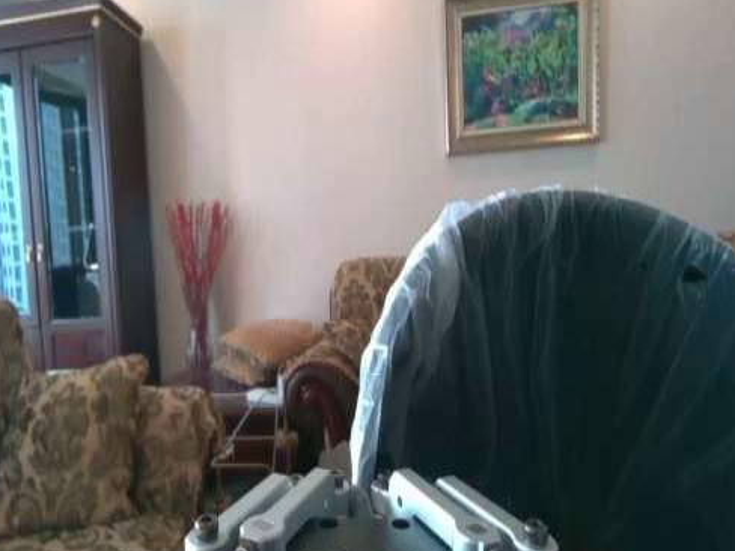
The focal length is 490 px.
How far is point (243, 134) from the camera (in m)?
2.874
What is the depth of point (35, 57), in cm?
260.1
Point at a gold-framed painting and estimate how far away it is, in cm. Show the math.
Position in the image: (521, 39)
Edge pixels: (448, 65), (598, 63)
Size in pixels = √((598 − 448)² + (65 − 63)²) = 150 px
Physical size ≈ 76.5 cm
Distance = focal length × physical size / size in pixels = 490 × 76.5 / 150 = 249.9 cm
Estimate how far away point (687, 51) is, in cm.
245.6
